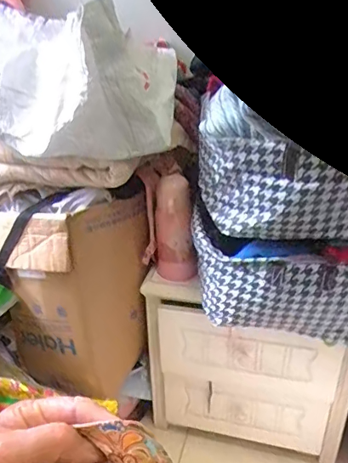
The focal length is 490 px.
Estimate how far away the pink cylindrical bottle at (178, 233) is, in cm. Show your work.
Opposite edges: (168, 174), (177, 282)
Physical span ≈ 22.7 cm
Apparent span = sqrt((177 - 168)^2 + (282 - 174)^2) = 108 px
Depth = focal length * physical span / apparent span = 490 * 22.7 / 108 = 103.0 cm
